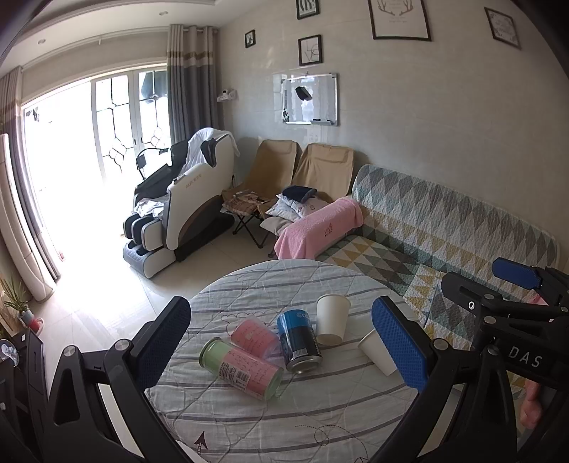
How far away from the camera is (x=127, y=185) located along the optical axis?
7.170 feet

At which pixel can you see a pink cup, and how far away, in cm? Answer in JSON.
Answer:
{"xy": [254, 337], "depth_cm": 35.5}

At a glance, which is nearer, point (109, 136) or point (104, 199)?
point (109, 136)

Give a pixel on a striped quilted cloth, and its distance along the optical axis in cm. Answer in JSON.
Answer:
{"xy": [284, 420], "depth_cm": 25.7}

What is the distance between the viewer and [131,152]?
2.077m

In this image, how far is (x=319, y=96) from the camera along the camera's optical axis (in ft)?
4.922

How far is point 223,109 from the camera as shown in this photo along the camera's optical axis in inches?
96.03

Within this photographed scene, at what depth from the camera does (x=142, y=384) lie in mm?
58

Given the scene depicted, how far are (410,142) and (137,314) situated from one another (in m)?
2.252

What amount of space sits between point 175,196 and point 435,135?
1880 mm

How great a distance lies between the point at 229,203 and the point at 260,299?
1.592 metres

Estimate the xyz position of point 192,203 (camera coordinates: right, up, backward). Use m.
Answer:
(-0.723, 0.255, -1.725)

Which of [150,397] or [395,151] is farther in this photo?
[395,151]

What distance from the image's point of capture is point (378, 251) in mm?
1240

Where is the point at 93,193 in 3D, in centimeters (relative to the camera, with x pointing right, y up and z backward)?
(-220.4, 48.7, -186.3)

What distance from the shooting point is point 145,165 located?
184.9 centimetres

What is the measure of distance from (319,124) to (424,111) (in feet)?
2.824

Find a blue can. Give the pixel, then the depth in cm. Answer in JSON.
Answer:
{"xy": [298, 339], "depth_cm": 34.4}

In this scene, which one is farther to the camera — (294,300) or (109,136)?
(109,136)

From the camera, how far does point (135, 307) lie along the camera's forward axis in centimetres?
133.5
